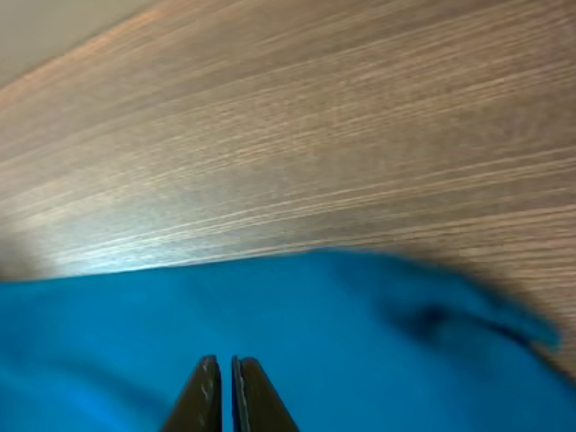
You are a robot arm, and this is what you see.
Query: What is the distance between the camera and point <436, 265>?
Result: ~234 millimeters
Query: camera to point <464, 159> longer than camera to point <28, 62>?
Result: no
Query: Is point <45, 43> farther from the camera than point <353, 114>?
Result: yes
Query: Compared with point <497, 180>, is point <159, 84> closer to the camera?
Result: no
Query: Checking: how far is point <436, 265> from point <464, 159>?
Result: ~57 millimeters
